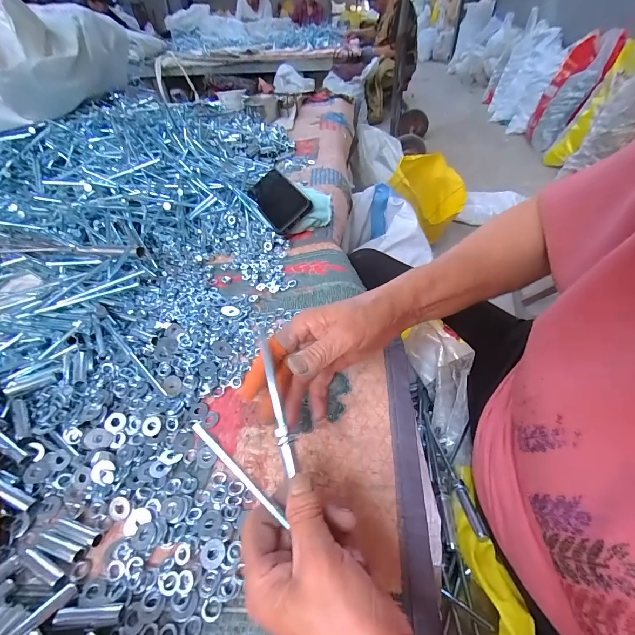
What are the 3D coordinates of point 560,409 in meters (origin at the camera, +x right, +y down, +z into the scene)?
(0.163, 0.062, 0.222)

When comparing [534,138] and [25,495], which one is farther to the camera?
[534,138]

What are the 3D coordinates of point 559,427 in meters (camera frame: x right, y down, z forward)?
(0.165, 0.075, 0.224)

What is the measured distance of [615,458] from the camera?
187 mm

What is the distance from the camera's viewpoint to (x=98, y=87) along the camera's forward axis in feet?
2.541

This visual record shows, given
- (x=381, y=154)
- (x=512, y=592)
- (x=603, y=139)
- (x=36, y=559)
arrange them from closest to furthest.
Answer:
(x=36, y=559) < (x=512, y=592) < (x=381, y=154) < (x=603, y=139)

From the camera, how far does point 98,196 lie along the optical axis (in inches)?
21.98

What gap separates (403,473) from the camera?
0.304 meters

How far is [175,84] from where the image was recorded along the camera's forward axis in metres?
2.042

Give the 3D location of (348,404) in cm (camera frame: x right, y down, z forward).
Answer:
(3.2, 9.0, 34.1)

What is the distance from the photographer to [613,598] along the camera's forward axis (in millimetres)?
175

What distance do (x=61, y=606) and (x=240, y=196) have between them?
56.5 centimetres

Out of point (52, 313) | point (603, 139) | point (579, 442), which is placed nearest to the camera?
point (579, 442)

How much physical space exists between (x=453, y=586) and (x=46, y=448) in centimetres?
41.7

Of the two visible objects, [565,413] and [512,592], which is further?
[512,592]

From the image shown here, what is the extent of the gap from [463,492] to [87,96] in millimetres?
1058

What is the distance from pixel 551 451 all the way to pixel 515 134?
2.698m

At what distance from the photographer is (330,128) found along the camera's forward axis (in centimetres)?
96.2

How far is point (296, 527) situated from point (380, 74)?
9.336 feet

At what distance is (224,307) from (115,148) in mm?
462

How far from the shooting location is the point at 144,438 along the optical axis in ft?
1.039

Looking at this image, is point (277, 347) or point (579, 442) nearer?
point (579, 442)

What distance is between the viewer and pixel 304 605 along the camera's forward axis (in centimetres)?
17.5
